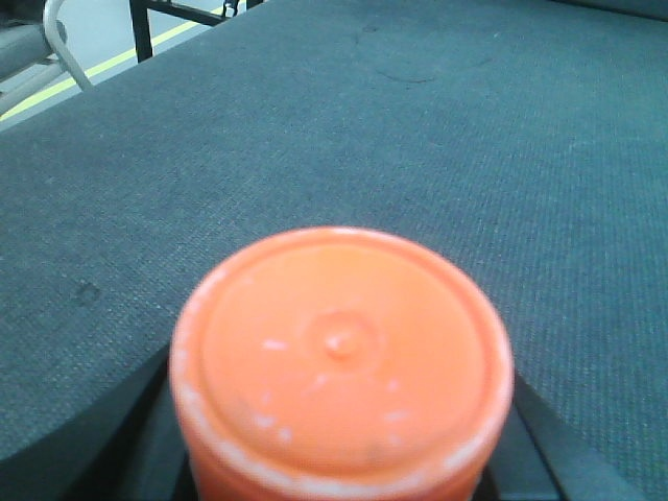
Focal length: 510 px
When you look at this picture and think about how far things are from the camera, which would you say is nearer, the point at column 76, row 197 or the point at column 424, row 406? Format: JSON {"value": "point at column 424, row 406"}
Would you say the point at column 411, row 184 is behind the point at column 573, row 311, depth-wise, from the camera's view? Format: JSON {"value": true}
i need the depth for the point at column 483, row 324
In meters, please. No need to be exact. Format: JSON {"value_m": 0.08}
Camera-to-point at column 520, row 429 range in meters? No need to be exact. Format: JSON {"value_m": 0.08}
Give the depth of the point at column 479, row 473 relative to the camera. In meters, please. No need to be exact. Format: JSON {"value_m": 0.07}
